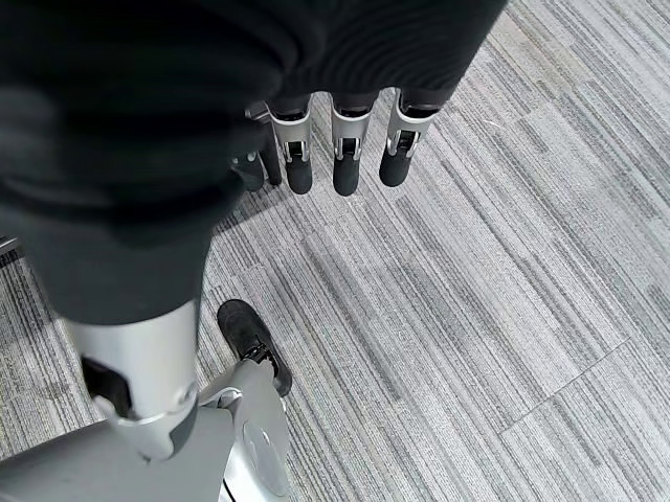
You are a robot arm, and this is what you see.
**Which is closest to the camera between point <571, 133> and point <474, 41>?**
point <474, 41>

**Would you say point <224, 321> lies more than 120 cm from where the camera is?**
No.

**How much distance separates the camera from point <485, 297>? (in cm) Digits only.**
60.2

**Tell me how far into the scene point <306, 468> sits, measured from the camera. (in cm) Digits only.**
54.1

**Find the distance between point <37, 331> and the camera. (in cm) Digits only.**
58.2

